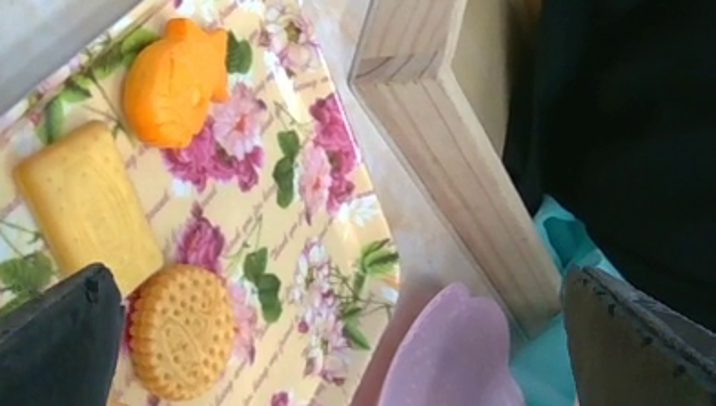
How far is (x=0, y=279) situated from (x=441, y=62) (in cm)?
24.3

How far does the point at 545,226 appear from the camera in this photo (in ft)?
2.08

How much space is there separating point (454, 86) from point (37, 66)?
225 mm

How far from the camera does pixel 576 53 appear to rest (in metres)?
0.63

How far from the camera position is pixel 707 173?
558 millimetres

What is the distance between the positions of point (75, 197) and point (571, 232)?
1.525 feet

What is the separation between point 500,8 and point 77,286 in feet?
1.77

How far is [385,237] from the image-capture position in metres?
0.42

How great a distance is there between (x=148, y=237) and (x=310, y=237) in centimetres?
11.9

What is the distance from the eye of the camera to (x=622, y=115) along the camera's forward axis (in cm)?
61.3

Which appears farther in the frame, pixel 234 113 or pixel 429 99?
pixel 429 99

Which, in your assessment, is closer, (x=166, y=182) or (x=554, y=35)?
(x=166, y=182)

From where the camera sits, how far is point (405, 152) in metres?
0.46

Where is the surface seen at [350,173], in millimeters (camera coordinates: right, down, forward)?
(-4, -15, 395)

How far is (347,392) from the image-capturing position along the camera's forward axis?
0.38 m

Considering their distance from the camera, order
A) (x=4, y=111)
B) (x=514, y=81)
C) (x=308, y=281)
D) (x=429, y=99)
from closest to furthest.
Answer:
1. (x=4, y=111)
2. (x=308, y=281)
3. (x=429, y=99)
4. (x=514, y=81)

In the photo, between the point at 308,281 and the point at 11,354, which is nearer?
the point at 11,354

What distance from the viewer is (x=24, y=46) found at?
0.24m

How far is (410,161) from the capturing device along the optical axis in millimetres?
469

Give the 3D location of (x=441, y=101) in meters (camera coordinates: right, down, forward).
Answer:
(0.043, -0.053, 0.409)

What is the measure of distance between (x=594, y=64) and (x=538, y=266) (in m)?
0.18

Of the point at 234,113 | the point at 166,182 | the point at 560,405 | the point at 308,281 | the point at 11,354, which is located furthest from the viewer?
the point at 560,405

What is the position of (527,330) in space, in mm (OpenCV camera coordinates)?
(137, 103, 644)
